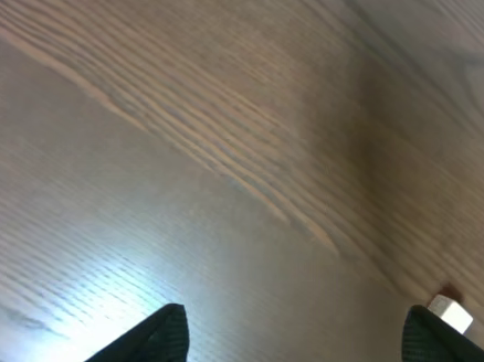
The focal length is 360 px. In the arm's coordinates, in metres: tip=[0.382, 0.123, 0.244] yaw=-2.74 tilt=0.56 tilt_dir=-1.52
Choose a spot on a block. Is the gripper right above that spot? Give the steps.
Block: at (445, 307)
Spot straight below the gripper: (234, 248)
Error right in the image ≈ 0.207 m
Error up in the image ≈ -0.057 m
Image right, in the arm's axes = (cos(yaw), sin(yaw)) = (cos(-2.74), sin(-2.74)) = (-0.920, -0.391)
Image up, in the arm's axes = (-sin(yaw), cos(yaw)) = (0.391, -0.920)
Move = error right · image right + error up · image up = 0.207 · (-0.920, -0.391) + (-0.057) · (0.391, -0.920) = (-0.213, -0.028) m
Target = tip + move = (0.382, 0.123) + (-0.213, -0.028) = (0.169, 0.095) m
Length of the move = √((-0.213)² + (-0.028)²) = 0.215 m
Lined up (within 0.02 m)? 0.215 ≥ 0.02, so no
